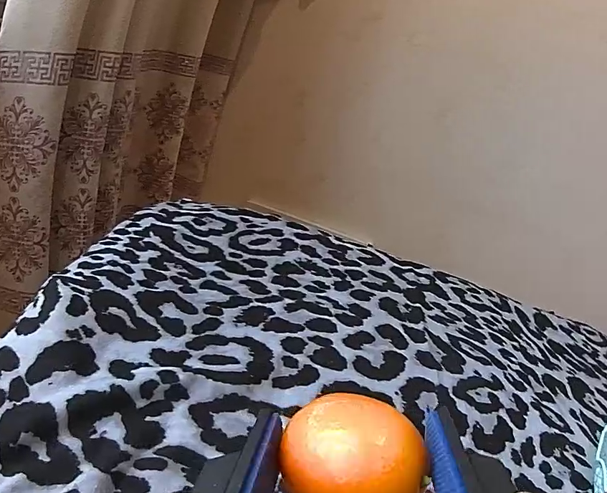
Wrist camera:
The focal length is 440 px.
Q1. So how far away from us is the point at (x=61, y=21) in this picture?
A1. It's 51.8 cm away.

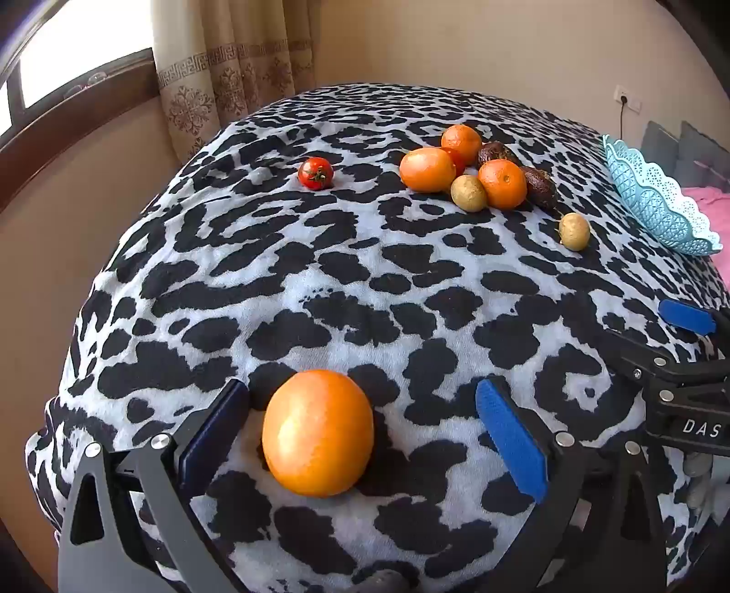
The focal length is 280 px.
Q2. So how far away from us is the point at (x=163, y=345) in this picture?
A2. It's 11.6 cm away.

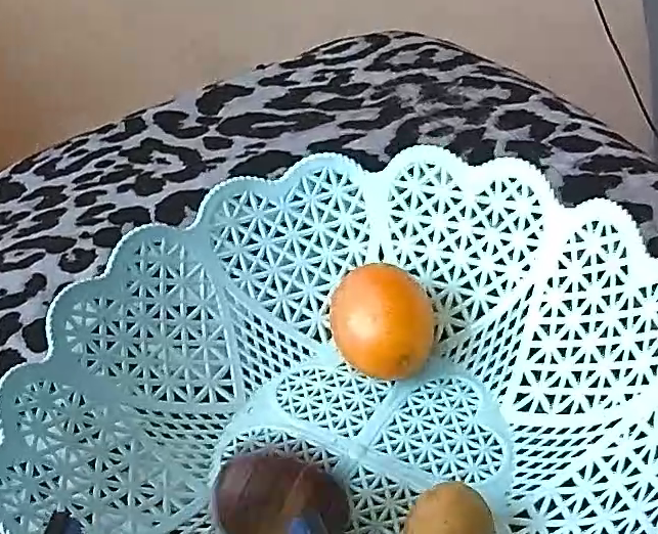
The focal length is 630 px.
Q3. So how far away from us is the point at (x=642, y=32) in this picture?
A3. It's 120.9 cm away.

